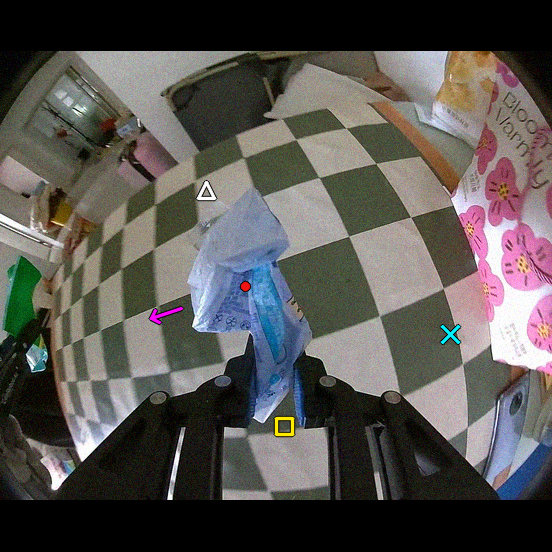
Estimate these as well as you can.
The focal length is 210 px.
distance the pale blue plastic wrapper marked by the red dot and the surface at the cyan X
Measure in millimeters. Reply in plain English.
The distance from the pale blue plastic wrapper marked by the red dot to the surface at the cyan X is 192 mm.

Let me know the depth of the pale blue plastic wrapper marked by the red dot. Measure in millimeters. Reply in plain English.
The range from the camera to the pale blue plastic wrapper marked by the red dot is 84 mm.

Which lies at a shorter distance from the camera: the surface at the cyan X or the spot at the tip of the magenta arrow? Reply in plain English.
For the surface at the cyan X versus the spot at the tip of the magenta arrow, closer to the camera is the surface at the cyan X.

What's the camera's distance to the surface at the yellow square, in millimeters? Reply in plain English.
Measured from the camera, the surface at the yellow square is 158 mm away.

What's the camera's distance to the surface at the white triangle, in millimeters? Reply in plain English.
The surface at the white triangle has a depth from the camera of 235 mm.

